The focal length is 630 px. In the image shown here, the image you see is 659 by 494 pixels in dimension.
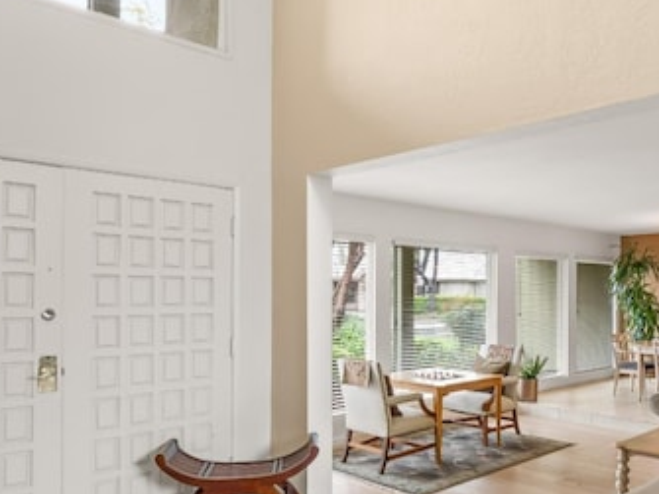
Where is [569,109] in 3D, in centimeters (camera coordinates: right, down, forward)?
(98, -56, 249)

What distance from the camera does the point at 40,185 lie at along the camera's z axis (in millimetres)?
3421

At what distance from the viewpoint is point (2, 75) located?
337cm

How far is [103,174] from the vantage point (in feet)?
11.8

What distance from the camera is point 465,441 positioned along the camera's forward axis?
5.86m

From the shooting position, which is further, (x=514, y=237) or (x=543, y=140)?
(x=514, y=237)

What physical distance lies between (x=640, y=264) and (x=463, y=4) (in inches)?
289

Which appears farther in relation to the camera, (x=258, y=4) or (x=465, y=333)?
(x=465, y=333)

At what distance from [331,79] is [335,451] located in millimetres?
3456

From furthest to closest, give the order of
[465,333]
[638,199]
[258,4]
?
[465,333]
[638,199]
[258,4]

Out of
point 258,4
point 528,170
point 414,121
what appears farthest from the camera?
point 528,170

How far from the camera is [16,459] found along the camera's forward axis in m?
3.28

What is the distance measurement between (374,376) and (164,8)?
2912mm

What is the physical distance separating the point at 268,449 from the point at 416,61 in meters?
2.46

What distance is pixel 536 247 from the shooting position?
8.73 meters

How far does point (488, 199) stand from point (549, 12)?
4363mm

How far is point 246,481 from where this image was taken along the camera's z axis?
11.0 ft

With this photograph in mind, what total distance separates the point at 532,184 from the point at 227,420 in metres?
3.66

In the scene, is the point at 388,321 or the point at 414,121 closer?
the point at 414,121

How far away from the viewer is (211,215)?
391cm

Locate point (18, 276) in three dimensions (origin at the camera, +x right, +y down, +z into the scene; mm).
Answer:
(-1449, 158, 3345)

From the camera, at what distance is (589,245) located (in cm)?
959

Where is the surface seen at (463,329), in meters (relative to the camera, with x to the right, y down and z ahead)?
(1.70, 1.05, 7.78)
